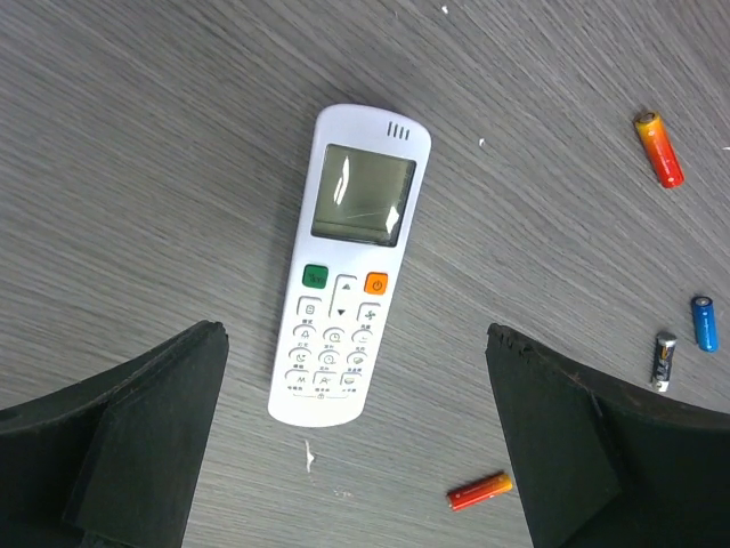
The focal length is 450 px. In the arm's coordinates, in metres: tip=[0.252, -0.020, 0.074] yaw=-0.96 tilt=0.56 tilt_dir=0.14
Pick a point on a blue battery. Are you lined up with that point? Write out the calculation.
Blue battery: pixel (703, 311)
Going straight down, the gripper lands at: (331, 287)
Error right in the image ≈ 0.235 m
Error up in the image ≈ -0.048 m
Image right, in the arm's axes = (cos(yaw), sin(yaw)) = (cos(-0.96), sin(-0.96)) = (0.574, -0.819)
Image up, in the arm's axes = (-sin(yaw), cos(yaw)) = (0.819, 0.574)
Move = error right · image right + error up · image up = 0.235 · (0.574, -0.819) + (-0.048) · (0.819, 0.574) = (0.096, -0.220) m
New position = tip + move = (0.252, -0.020) + (0.096, -0.220) = (0.348, -0.240) m
Distance to move = √(0.096² + (-0.220)²) = 0.240 m
Lined up (within 0.02 m)? 0.240 ≥ 0.02, so no
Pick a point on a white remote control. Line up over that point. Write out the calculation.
White remote control: pixel (368, 159)
Going straight down, the gripper lands at: (331, 287)
Error right in the image ≈ 0.016 m
Error up in the image ≈ 0.050 m
Image right, in the arm's axes = (cos(yaw), sin(yaw)) = (cos(-0.96), sin(-0.96)) = (0.574, -0.819)
Image up, in the arm's axes = (-sin(yaw), cos(yaw)) = (0.819, 0.574)
Move = error right · image right + error up · image up = 0.016 · (0.574, -0.819) + 0.050 · (0.819, 0.574) = (0.050, 0.016) m
New position = tip + move = (0.252, -0.020) + (0.050, 0.016) = (0.302, -0.004) m
Distance to move = √(0.050² + 0.016²) = 0.052 m
Lined up already (within 0.02 m)? 0.052 ≥ 0.02, so no
